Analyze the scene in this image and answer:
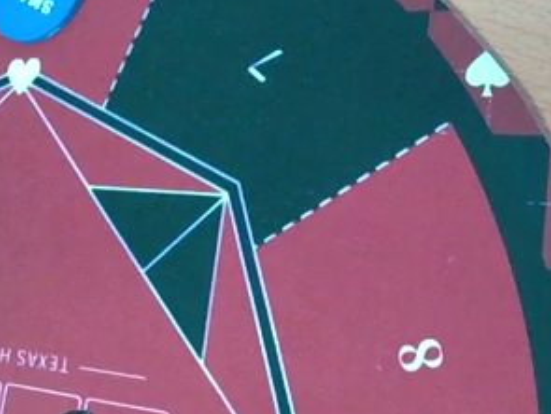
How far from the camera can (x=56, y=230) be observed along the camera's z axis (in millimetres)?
292

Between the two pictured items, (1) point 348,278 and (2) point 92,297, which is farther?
(2) point 92,297

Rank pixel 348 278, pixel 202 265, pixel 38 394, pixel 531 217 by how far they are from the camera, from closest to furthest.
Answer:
pixel 531 217 → pixel 348 278 → pixel 202 265 → pixel 38 394

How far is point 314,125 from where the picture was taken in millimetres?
252

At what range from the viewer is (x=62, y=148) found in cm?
29.8

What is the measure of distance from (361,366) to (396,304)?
2.3 centimetres

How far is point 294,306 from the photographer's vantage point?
0.244m

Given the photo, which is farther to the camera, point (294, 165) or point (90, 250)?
point (90, 250)

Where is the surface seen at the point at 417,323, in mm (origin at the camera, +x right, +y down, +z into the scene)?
(44, 36, 225)

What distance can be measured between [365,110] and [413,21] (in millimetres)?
34

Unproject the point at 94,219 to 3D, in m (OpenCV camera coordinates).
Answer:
(-0.067, 0.004, 0.285)

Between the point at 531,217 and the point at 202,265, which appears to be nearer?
the point at 531,217

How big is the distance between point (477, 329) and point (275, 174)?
8.7 cm

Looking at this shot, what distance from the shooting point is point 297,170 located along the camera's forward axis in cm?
25.2

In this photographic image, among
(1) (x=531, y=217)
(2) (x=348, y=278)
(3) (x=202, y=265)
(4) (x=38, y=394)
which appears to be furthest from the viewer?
(4) (x=38, y=394)

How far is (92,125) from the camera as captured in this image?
293 mm

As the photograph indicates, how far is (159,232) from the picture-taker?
27.2cm

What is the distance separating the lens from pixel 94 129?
0.293 meters

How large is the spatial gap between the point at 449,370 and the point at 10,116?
0.204 m

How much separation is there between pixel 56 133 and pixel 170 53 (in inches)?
2.25

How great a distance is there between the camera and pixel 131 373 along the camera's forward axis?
0.267 m

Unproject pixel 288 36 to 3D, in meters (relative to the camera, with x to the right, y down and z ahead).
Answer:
(0.005, -0.061, 0.262)

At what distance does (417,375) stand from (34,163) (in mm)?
174
